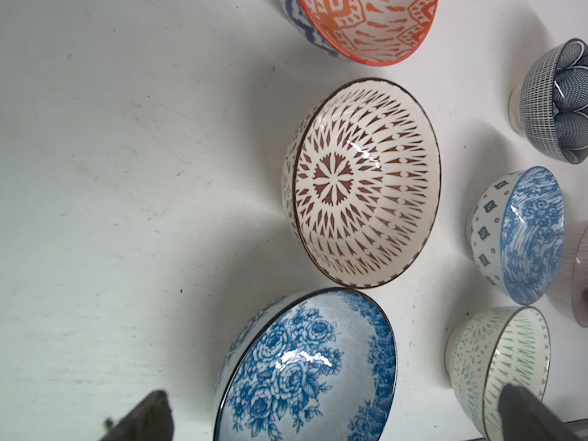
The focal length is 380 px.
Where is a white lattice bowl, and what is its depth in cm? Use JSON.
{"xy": [361, 161], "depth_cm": 26.7}
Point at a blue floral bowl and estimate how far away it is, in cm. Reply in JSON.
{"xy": [304, 387], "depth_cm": 25.7}
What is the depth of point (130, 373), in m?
0.202
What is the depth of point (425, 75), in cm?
32.7
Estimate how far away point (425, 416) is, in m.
0.359
